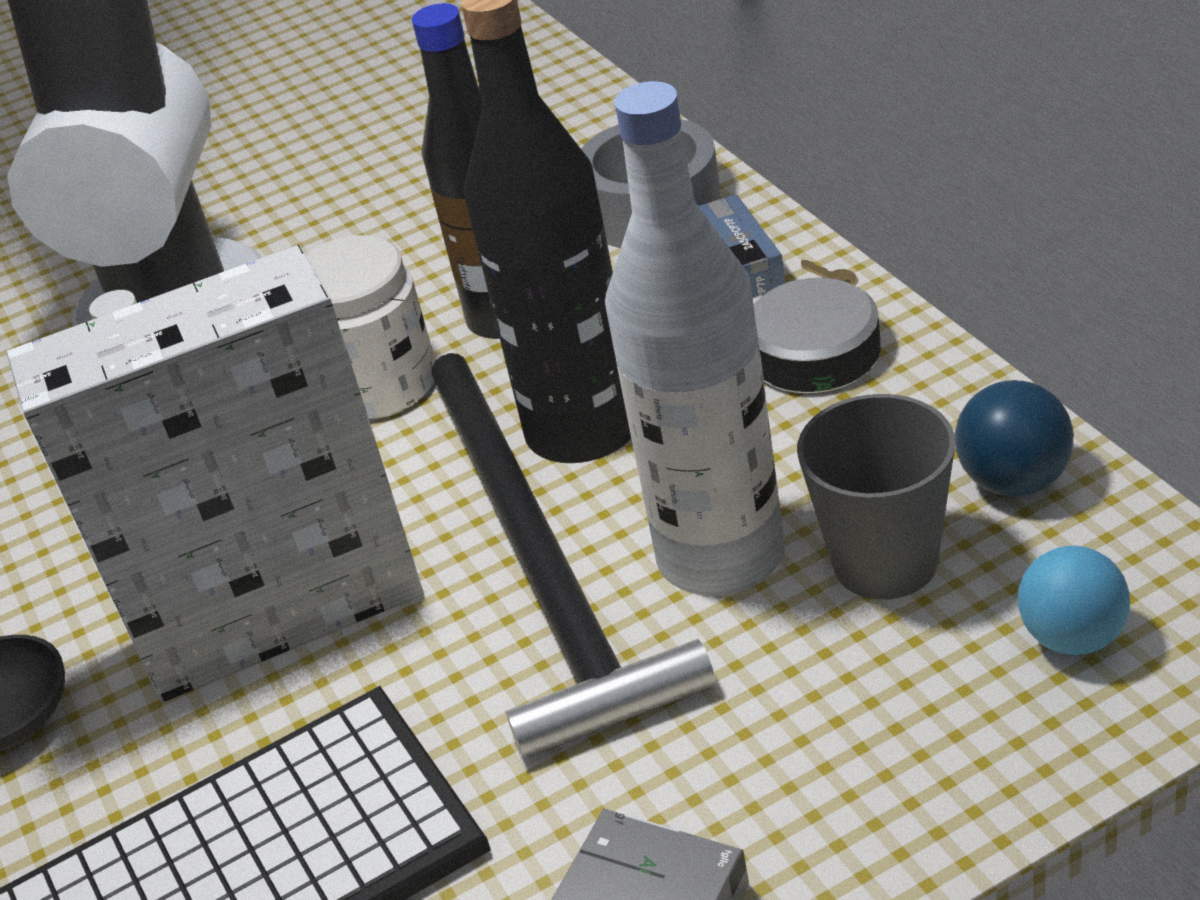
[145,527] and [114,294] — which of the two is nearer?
[145,527]

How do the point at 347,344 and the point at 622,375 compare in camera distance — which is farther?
the point at 347,344

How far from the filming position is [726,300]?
35.97 inches

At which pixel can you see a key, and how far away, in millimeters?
(834, 274), 1238 millimeters

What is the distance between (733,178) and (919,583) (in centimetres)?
45.5

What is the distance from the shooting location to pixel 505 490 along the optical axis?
42.93 inches

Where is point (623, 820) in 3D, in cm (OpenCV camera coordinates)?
(1.1, 18.1, 88.5)

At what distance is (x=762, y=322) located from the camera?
1158 mm

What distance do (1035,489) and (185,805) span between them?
499 millimetres

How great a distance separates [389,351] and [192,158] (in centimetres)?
20.0

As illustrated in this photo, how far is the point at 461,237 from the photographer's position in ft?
3.94

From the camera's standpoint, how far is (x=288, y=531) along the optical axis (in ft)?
3.29

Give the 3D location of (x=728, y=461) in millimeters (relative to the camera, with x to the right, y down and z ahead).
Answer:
(69, 6, 968)

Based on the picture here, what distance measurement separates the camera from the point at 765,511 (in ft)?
3.31

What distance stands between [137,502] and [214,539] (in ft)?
0.17

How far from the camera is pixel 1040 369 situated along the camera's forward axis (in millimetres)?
2422

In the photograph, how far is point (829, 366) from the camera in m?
1.13

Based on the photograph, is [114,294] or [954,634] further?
[114,294]
